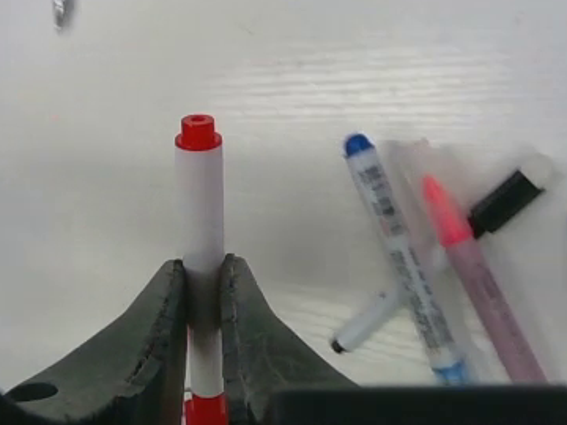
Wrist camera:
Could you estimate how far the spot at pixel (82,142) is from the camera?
32.2 cm
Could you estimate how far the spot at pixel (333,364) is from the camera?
27.2 cm
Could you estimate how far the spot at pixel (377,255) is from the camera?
25.9 cm
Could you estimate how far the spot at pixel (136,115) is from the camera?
30.5 cm
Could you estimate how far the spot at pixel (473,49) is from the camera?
23.6 cm
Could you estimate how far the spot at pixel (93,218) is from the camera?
32.3 cm
